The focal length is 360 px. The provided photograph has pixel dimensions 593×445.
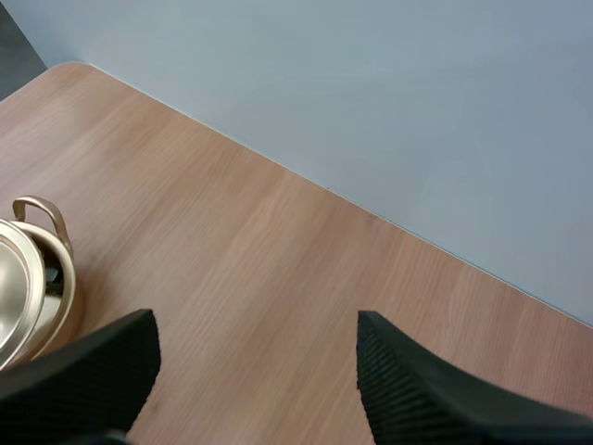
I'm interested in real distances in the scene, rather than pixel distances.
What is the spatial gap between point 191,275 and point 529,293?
41.8cm

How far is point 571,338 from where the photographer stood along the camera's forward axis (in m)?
0.425

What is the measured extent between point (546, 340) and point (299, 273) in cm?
30.3

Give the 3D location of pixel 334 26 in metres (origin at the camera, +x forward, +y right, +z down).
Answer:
(0.298, 0.030, -0.167)

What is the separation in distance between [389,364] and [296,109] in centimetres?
35.8

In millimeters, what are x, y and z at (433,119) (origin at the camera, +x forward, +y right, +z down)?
(319, 120, -96)

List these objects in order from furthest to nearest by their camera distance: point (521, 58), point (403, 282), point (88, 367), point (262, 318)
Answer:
point (403, 282)
point (262, 318)
point (521, 58)
point (88, 367)

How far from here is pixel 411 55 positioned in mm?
283

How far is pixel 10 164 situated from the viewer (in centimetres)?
47.7

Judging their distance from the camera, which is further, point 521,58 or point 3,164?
point 3,164

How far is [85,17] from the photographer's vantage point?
0.476m

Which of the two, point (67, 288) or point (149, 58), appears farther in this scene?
point (149, 58)

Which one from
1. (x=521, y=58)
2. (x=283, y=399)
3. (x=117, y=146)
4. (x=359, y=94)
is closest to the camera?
(x=521, y=58)

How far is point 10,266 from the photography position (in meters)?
0.341

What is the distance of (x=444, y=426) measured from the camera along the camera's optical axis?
0.203 ft

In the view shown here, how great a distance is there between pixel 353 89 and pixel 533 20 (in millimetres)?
150

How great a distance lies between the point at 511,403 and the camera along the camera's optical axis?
0.062 meters

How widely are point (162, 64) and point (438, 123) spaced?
1.182ft

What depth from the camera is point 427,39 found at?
10.49 inches

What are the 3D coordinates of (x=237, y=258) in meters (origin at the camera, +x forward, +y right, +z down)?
(0.442, -0.075, 0.039)

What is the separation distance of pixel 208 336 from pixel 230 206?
0.168m

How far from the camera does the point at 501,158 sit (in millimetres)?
313

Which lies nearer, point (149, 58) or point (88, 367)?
point (88, 367)
